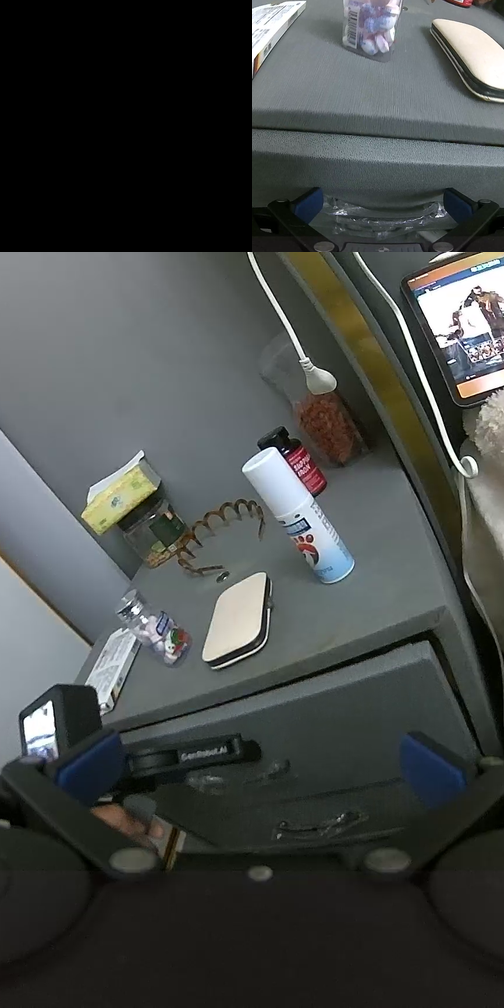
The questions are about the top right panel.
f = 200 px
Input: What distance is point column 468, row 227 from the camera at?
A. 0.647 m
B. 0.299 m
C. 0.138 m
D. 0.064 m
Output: D.
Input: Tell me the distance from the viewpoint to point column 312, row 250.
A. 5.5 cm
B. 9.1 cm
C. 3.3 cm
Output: A.
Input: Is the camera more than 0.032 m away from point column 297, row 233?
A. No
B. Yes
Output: B.
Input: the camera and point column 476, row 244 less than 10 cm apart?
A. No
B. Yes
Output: B.
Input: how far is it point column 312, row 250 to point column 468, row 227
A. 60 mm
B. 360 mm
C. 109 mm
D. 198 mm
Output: A.
